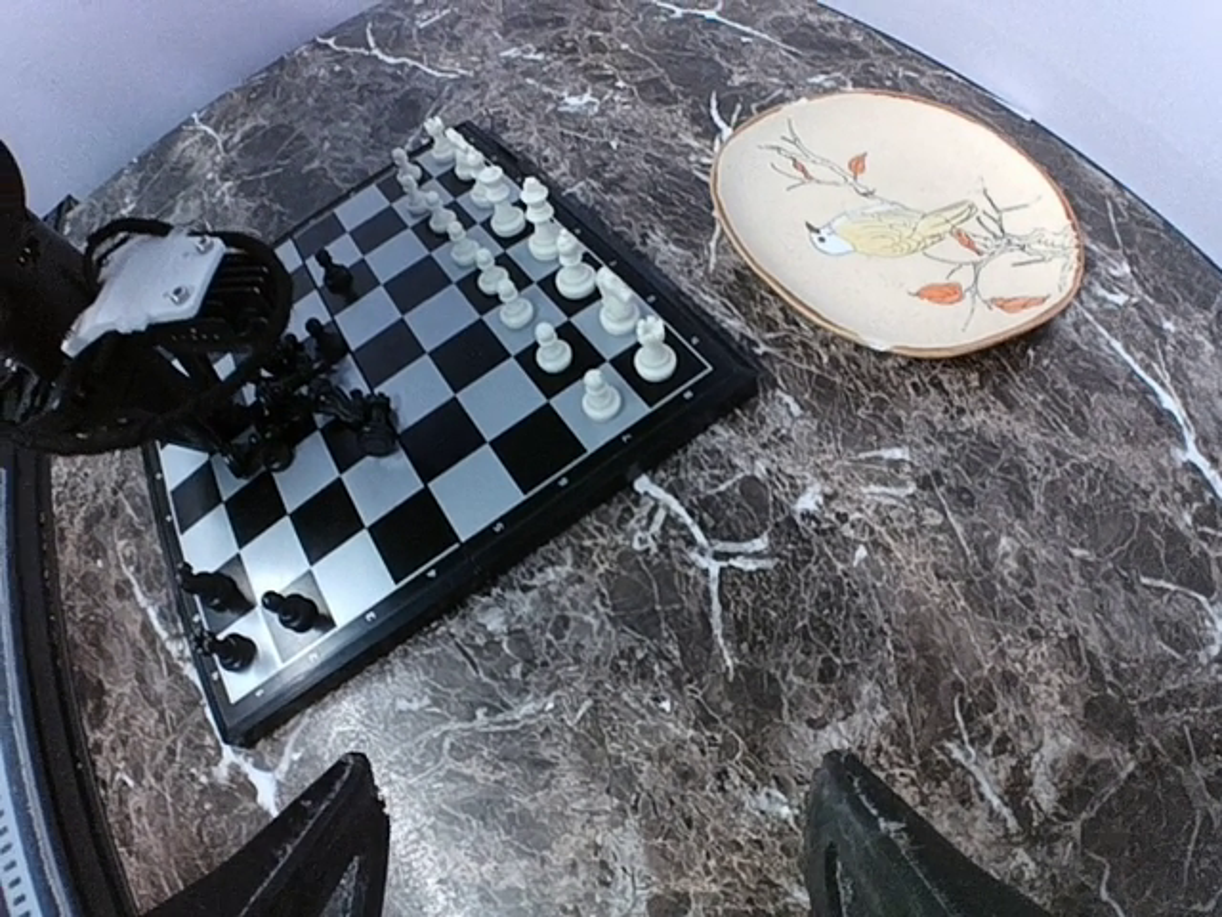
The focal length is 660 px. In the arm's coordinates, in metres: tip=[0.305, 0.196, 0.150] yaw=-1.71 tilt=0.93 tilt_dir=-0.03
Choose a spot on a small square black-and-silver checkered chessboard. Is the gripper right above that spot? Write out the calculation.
Small square black-and-silver checkered chessboard: pixel (503, 463)
Spot straight below the gripper: (655, 782)
Gap right in the image ~ -0.058 m
Gap up in the image ~ 0.128 m
Image right, in the arm's axes = (cos(yaw), sin(yaw)) = (cos(-1.71), sin(-1.71)) = (-0.139, -0.990)
Image up, in the arm's axes = (-sin(yaw), cos(yaw)) = (0.990, -0.139)
Move = gap right * image right + gap up * image up = -0.058 * (-0.139, -0.990) + 0.128 * (0.990, -0.139) = (0.135, 0.040) m
Target = tip + move = (0.305, 0.196) + (0.135, 0.040) = (0.440, 0.236) m
Distance to move = sqrt(0.135**2 + 0.040**2) = 0.141 m
Lined up (within 0.02 m)? 0.141 >= 0.02, so no
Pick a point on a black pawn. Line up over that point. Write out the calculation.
Black pawn: pixel (294, 610)
Spot straight below the gripper: (655, 782)
Gap right in the image ~ -0.146 m
Gap up in the image ~ 0.063 m
Image right, in the arm's axes = (cos(yaw), sin(yaw)) = (cos(-1.71), sin(-1.71)) = (-0.139, -0.990)
Image up, in the arm's axes = (-sin(yaw), cos(yaw)) = (0.990, -0.139)
Move = gap right * image right + gap up * image up = -0.146 * (-0.139, -0.990) + 0.063 * (0.990, -0.139) = (0.083, 0.136) m
Target = tip + move = (0.305, 0.196) + (0.083, 0.136) = (0.388, 0.332) m
Distance to move = sqrt(0.083**2 + 0.136**2) = 0.159 m
Already lined up (within 0.02 m)? 0.159 >= 0.02, so no
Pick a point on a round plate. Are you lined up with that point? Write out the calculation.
Round plate: pixel (898, 220)
Spot straight below the gripper: (655, 782)
Gap right in the image ~ 0.141 m
Gap up in the image ~ 0.254 m
Image right, in the arm's axes = (cos(yaw), sin(yaw)) = (cos(-1.71), sin(-1.71)) = (-0.139, -0.990)
Image up, in the arm's axes = (-sin(yaw), cos(yaw)) = (0.990, -0.139)
Move = gap right * image right + gap up * image up = 0.141 * (-0.139, -0.990) + 0.254 * (0.990, -0.139) = (0.232, -0.175) m
Target = tip + move = (0.305, 0.196) + (0.232, -0.175) = (0.537, 0.021) m
Distance to move = sqrt(0.232**2 + (-0.175)**2) = 0.291 m
Lined up (within 0.02 m)? 0.291 >= 0.02, so no
